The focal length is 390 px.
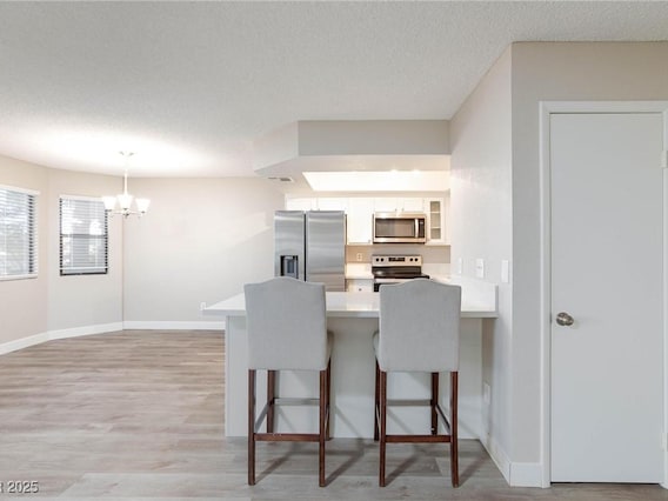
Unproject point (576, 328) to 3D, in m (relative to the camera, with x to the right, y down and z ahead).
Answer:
(1.32, 0.42, 2.07)

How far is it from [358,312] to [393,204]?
10.1ft

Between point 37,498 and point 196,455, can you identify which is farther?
point 196,455

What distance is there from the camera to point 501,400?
225cm

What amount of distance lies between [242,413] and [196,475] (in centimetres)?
49

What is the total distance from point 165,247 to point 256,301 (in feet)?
14.6

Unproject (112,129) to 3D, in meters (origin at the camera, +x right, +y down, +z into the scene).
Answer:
(-2.04, -1.11, 3.67)

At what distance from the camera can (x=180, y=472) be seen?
7.51 ft

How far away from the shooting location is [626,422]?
6.72ft

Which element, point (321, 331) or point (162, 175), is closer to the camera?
point (321, 331)

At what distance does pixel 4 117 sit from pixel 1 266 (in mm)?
2228

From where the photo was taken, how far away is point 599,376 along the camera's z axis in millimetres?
2056

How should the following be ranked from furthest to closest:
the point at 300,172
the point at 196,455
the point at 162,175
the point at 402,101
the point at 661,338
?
the point at 162,175 > the point at 300,172 > the point at 402,101 > the point at 196,455 > the point at 661,338

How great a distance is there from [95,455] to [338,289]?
2936mm

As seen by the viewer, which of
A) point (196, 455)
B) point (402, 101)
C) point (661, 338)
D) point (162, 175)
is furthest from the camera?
point (162, 175)

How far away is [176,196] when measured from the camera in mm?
6109

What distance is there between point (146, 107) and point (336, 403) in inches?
104

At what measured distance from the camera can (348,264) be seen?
559cm

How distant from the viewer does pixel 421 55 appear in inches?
87.7

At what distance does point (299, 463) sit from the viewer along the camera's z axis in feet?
7.75

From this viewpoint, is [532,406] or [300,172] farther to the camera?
[300,172]

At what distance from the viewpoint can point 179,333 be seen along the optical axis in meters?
5.87

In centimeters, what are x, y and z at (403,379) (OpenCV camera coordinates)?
(48, 87, 262)
